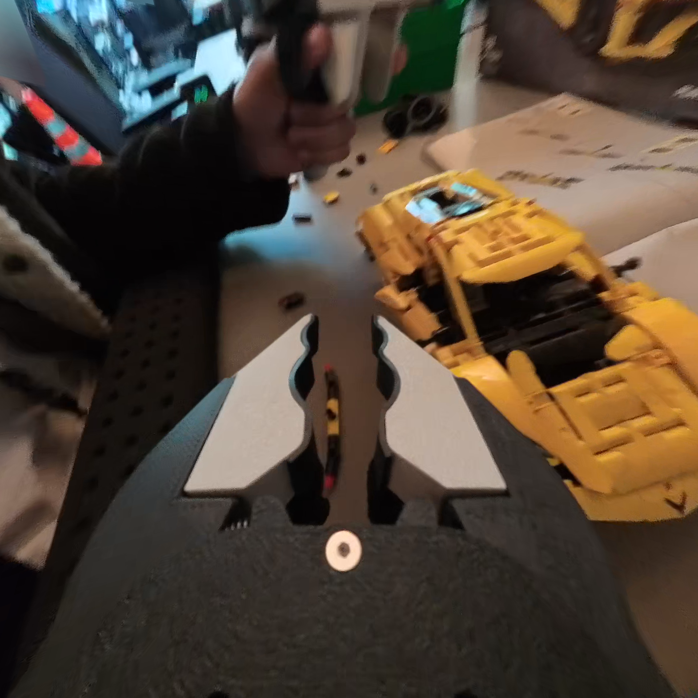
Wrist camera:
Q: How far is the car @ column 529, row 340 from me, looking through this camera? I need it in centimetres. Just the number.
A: 15.5
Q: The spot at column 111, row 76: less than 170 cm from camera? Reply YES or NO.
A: NO
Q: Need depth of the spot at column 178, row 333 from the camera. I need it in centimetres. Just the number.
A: 25.0
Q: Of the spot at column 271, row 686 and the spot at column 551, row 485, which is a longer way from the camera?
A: spot at column 551, row 485
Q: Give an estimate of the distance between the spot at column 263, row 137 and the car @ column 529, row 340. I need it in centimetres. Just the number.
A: 26.4
